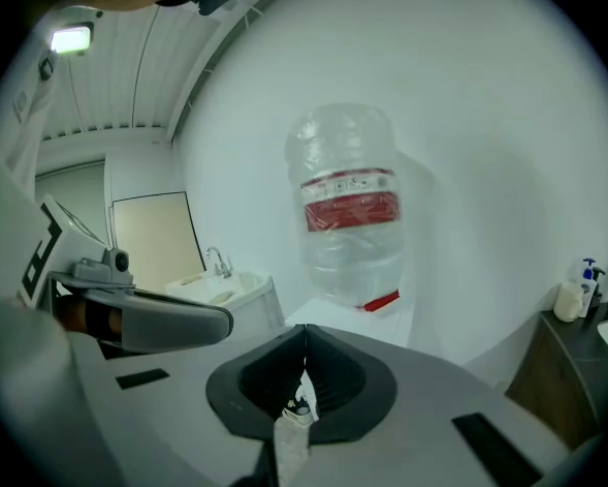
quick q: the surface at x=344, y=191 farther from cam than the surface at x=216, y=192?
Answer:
no
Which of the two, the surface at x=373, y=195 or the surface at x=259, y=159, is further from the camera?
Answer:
the surface at x=259, y=159
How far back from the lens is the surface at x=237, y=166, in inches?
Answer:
~34 inches
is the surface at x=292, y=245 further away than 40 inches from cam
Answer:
no
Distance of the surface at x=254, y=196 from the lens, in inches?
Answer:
~32 inches
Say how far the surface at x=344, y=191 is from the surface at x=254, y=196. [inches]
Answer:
~26 inches
